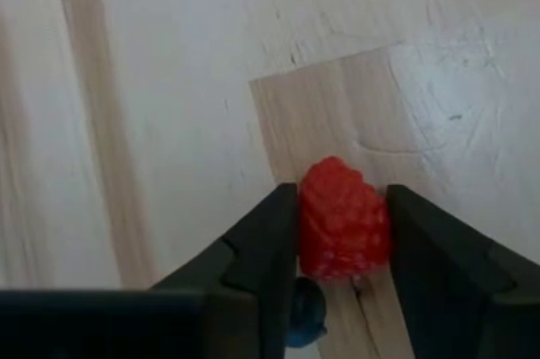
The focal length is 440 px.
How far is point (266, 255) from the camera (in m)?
0.069
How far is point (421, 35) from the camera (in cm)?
11.8
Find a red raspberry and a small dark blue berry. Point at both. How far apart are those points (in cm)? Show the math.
Red raspberry: pixel (340, 219), depth ≈ 9.4 cm
Small dark blue berry: pixel (304, 313), depth ≈ 10.3 cm
Difference in the image plane ≈ 2.5 cm
Depth difference = 10.3 − 9.4 = 0.9 cm
Straight-line distance = √(difference in the image plane² + depth difference²) = √(2.5² + 0.9²) = 2.7 cm
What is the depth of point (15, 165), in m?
0.112
